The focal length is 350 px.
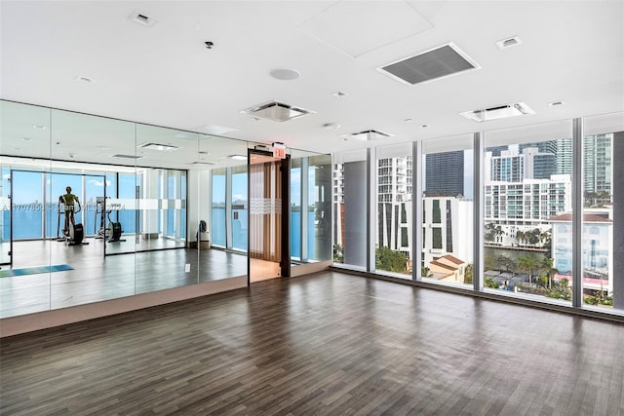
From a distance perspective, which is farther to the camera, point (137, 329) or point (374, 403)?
point (137, 329)

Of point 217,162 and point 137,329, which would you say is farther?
point 217,162

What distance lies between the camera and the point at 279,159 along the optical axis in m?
7.95

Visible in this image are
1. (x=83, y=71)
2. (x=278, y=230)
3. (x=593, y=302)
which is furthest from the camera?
(x=278, y=230)

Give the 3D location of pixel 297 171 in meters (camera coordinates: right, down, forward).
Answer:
(-0.34, -0.88, 8.38)

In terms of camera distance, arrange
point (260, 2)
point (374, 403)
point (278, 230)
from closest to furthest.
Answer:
point (260, 2) → point (374, 403) → point (278, 230)

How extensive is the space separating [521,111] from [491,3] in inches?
120

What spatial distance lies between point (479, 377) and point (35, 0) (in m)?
4.71

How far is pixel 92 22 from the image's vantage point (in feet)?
8.47

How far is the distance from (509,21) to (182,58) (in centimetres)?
275

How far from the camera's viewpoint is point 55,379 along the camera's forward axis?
330 cm

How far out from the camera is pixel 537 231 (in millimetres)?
5969

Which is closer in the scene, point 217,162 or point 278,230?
point 217,162

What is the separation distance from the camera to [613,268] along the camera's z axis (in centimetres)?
527

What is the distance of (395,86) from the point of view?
393 centimetres

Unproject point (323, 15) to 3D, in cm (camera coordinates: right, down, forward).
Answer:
(8, -140, 250)

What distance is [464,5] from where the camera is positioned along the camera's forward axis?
2.38 meters

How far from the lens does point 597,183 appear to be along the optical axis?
5.38m

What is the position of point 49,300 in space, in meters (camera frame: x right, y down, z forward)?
(-3.60, 1.27, 4.73)

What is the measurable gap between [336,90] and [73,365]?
412 centimetres

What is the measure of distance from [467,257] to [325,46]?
536cm

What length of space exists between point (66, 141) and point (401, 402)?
5.39m

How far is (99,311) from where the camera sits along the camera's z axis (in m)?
5.14
